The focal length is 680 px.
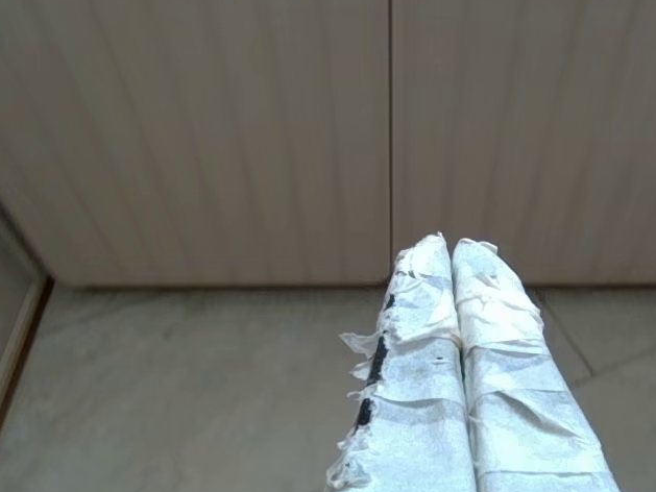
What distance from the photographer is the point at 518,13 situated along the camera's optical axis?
1.846ft

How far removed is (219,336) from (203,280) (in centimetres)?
7.6

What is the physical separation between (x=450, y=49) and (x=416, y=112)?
7.4cm

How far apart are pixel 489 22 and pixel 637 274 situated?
428mm

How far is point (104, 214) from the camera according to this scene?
2.612ft

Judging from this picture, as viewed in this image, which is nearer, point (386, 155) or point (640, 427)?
point (386, 155)

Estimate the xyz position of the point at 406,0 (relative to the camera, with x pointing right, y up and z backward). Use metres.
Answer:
(0.065, 0.197, -0.562)

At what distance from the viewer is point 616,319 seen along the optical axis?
2.852 ft

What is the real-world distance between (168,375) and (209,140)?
0.33 m

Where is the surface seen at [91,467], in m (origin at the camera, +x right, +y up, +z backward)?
(-0.274, -0.259, -0.799)

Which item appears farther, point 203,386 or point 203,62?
point 203,386

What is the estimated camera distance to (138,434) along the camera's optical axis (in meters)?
0.82

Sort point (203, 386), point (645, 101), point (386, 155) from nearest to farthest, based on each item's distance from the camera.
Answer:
point (645, 101) → point (386, 155) → point (203, 386)

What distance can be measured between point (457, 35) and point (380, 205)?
22.3 cm

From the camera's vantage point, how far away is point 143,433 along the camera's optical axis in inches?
32.31

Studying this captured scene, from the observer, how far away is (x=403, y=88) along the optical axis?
63.0 cm

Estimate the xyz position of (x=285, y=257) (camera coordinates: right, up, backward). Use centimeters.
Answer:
(-4.9, -1.6, -83.6)

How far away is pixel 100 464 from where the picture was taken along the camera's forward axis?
0.80 m

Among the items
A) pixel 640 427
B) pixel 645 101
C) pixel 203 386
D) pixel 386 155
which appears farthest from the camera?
pixel 203 386

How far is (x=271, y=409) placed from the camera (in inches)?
32.55

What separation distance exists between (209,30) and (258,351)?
42.5 centimetres

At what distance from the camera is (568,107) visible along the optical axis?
0.64m

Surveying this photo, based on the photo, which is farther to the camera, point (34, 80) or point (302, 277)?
point (302, 277)
